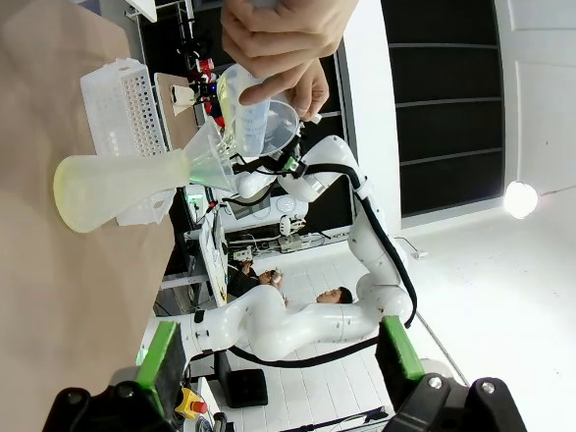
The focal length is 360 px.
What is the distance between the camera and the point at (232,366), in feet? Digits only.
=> 10.6
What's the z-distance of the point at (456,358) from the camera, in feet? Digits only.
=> 10.2
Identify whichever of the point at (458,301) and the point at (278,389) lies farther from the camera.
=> point at (458,301)
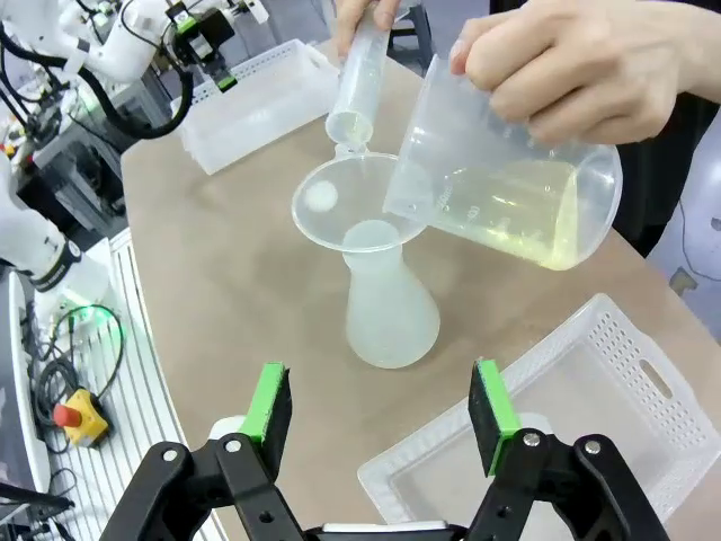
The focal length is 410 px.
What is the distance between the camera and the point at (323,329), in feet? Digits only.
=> 1.6
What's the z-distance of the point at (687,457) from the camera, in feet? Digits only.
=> 1.0
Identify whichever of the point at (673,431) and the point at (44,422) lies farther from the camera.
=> point at (44,422)
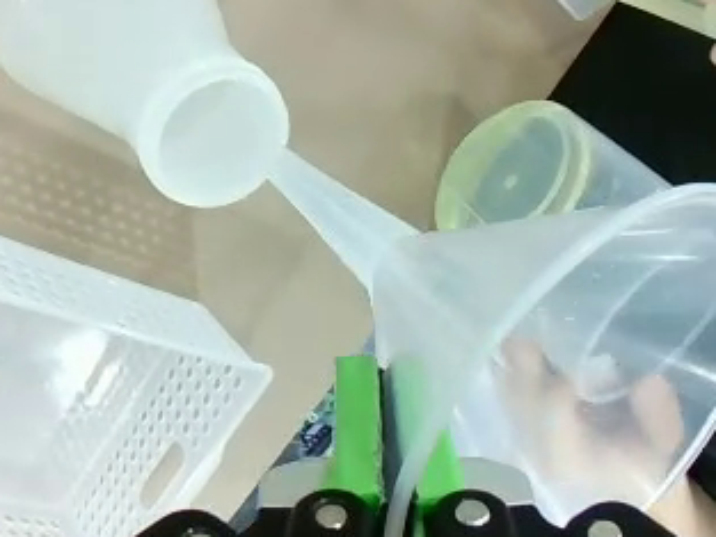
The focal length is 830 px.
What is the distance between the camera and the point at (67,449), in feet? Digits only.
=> 1.7
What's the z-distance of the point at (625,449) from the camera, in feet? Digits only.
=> 0.5
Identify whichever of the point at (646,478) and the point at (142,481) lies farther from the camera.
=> point at (142,481)
